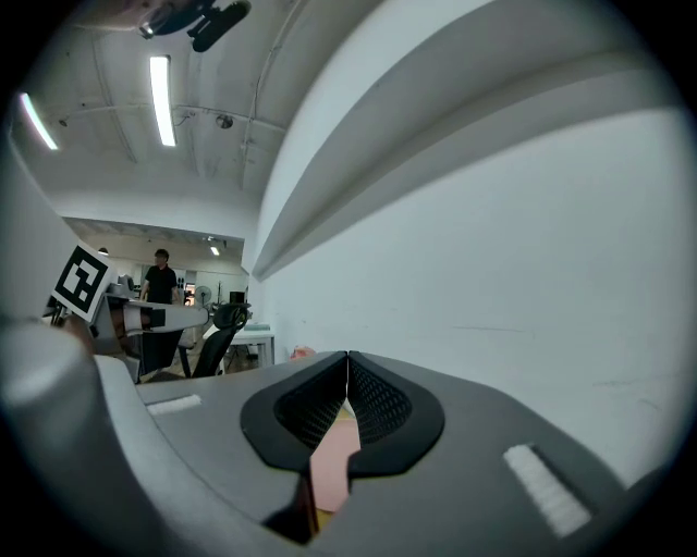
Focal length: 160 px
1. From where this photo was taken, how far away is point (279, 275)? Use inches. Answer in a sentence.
In camera coordinates, point (279, 275) has a depth of 51.3 inches.
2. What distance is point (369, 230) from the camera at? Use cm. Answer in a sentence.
The distance from the camera to point (369, 230) is 42.9 centimeters.
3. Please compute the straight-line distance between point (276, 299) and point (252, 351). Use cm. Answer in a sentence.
As the crow flies, point (276, 299) to point (252, 351) is 174.0 centimeters.
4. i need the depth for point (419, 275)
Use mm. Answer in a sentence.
The z-distance from the camera to point (419, 275) is 297 millimeters.
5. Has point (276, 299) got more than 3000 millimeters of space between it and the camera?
No.
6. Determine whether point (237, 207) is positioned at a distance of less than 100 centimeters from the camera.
No.
